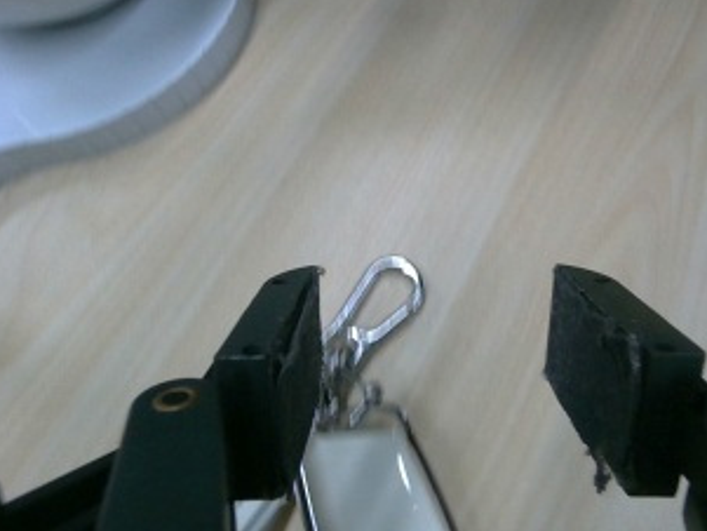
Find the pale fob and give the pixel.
(367, 489)

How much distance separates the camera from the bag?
not visible

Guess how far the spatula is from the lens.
no spatula in view

